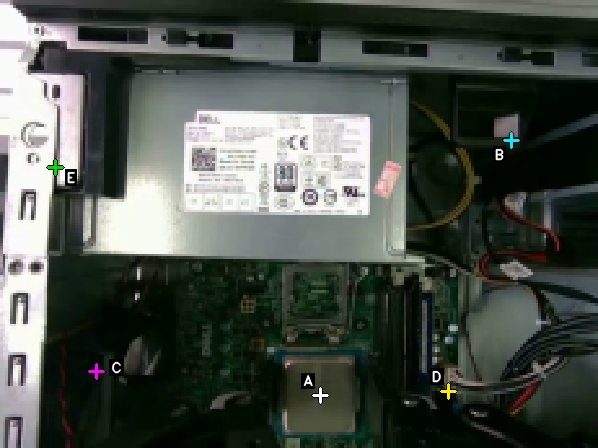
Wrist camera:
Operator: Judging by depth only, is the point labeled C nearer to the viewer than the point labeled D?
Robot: yep
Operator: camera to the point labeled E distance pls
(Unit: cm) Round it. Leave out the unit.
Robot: 14
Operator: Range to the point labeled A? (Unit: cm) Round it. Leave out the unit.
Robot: 15
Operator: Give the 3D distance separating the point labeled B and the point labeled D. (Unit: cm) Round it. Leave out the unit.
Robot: 20
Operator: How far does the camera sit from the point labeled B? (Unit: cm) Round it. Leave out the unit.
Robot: 16
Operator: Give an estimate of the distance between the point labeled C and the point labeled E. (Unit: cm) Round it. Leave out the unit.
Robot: 8
